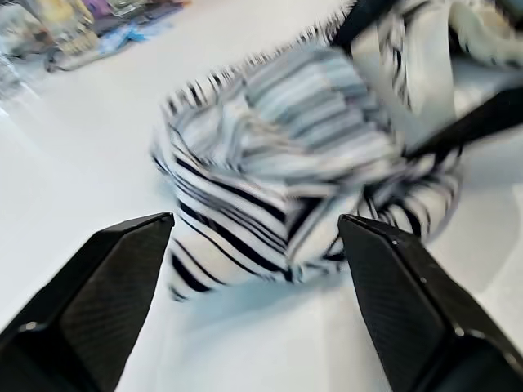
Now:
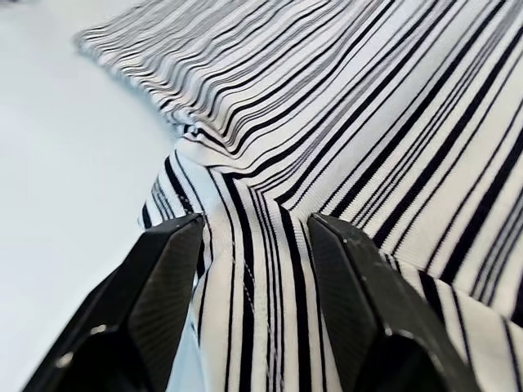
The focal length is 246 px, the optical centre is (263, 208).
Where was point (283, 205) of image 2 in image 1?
moved
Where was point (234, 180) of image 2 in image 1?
moved
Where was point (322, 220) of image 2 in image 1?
on the gripper
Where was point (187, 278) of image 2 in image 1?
on the gripper
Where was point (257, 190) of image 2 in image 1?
moved
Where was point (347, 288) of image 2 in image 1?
on the gripper
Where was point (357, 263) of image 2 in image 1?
on the gripper
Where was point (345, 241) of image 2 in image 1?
on the gripper
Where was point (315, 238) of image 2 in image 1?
on the gripper
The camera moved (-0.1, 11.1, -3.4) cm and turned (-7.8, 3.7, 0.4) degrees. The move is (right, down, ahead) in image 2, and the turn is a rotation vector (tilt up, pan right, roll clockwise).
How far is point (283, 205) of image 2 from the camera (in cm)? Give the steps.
Same point in image 1: it moved, so can't triangulate
Estimated depth: about 11.0 cm
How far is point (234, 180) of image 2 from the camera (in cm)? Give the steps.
Same point in image 1: it moved, so can't triangulate
Estimated depth: about 11.3 cm
